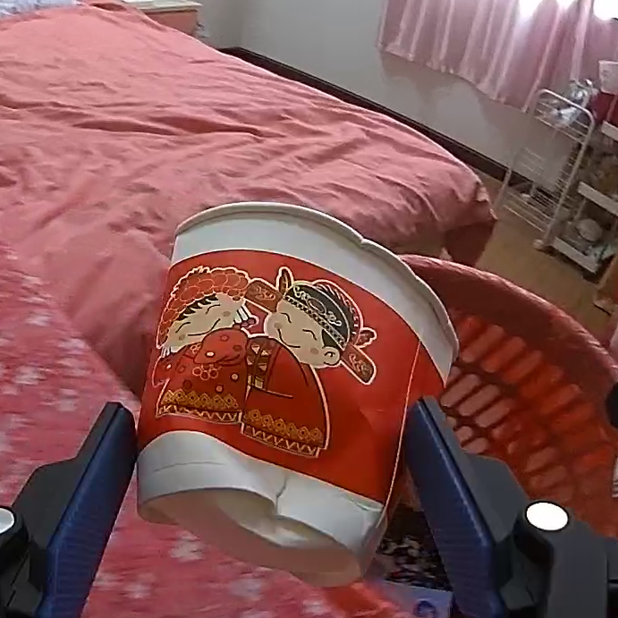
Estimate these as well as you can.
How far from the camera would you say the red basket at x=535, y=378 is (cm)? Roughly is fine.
38 centimeters.
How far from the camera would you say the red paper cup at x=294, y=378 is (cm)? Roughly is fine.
10 centimeters.
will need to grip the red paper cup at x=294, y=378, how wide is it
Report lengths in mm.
59 millimeters.
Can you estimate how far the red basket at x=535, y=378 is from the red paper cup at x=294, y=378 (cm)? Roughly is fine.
34 centimeters.
